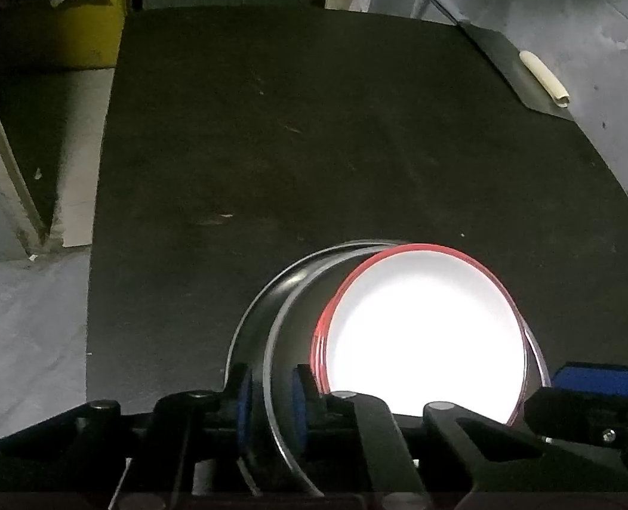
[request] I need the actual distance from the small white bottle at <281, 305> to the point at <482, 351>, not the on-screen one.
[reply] Not in the image.
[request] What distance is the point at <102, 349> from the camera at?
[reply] 20.8 centimeters.
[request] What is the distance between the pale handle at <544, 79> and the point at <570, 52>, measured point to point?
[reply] 5.0 centimeters.
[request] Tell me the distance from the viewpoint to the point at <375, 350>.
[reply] 15.7 centimeters.
